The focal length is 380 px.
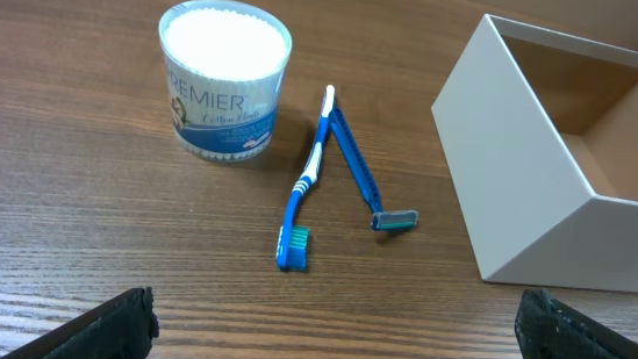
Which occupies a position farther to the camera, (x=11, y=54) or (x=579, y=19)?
(x=579, y=19)

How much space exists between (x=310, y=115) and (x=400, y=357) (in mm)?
200

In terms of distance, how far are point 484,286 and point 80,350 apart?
0.805ft

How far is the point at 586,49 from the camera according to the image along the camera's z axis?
1.040ft

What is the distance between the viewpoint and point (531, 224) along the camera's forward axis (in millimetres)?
220

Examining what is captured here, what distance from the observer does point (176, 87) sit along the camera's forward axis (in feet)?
0.751

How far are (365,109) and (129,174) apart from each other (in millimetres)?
202

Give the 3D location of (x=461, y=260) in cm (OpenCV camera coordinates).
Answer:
(10.2, 5.8, 26.4)

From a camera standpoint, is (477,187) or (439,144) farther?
(439,144)

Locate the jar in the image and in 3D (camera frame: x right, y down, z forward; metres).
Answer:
(223, 80), at (-0.054, -0.056, 0.217)

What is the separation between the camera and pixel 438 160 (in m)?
0.325

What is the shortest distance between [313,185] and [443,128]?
0.142 m

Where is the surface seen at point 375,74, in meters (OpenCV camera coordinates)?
(0.059, -0.109, 0.387)

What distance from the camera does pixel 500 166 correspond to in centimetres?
25.5

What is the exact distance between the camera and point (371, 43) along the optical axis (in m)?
0.424

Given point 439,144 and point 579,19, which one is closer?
point 439,144

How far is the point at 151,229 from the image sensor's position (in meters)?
0.232

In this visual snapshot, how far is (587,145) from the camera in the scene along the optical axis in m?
0.389
